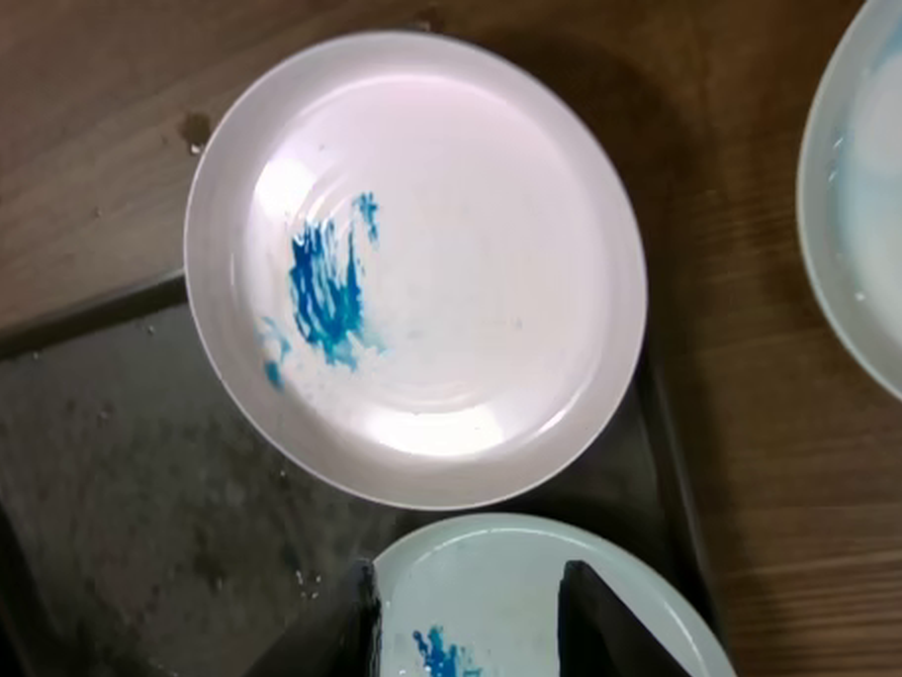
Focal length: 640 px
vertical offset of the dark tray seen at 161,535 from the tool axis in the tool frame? down: 16.6 cm
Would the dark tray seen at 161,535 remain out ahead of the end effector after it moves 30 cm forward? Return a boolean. false
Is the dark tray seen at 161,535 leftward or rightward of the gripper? left
